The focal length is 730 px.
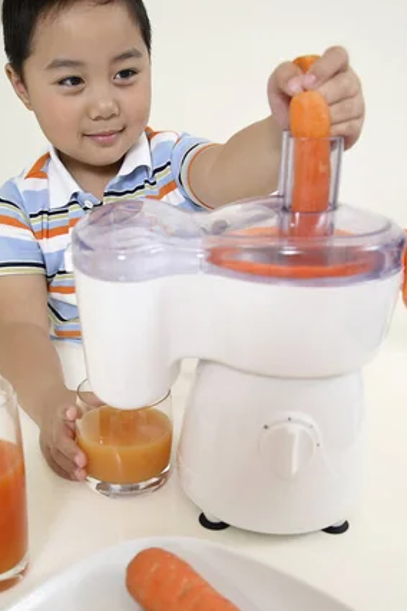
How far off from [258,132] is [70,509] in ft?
1.91

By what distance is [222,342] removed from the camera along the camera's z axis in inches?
23.9

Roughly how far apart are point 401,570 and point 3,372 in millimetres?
562

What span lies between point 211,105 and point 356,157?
45cm

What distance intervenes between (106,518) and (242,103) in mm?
1657

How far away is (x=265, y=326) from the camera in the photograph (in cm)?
58

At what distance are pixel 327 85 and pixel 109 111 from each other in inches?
16.4

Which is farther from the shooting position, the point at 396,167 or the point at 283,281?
the point at 396,167

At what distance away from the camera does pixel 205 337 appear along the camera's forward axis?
0.61 meters

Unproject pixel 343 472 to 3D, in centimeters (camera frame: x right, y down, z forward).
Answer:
(13, 15, 65)

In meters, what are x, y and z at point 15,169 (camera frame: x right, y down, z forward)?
(-0.58, -0.42, 2.25)

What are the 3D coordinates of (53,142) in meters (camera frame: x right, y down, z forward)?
(-0.23, -0.25, 1.12)

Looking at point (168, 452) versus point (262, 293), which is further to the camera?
point (168, 452)

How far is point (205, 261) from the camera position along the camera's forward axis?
23.4 inches

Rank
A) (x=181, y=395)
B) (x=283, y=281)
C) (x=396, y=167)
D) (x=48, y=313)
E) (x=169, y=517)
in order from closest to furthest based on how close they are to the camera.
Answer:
(x=283, y=281) → (x=169, y=517) → (x=181, y=395) → (x=48, y=313) → (x=396, y=167)

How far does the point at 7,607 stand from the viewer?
21.0 inches

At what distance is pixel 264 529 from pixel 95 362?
0.22m

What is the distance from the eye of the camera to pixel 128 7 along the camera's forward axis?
1037 millimetres

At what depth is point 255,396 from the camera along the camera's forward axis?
2.01ft

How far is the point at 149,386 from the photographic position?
638mm

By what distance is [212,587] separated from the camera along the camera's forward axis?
584 millimetres

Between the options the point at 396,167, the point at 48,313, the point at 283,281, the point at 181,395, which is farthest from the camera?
the point at 396,167

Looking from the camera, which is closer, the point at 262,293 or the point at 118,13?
the point at 262,293
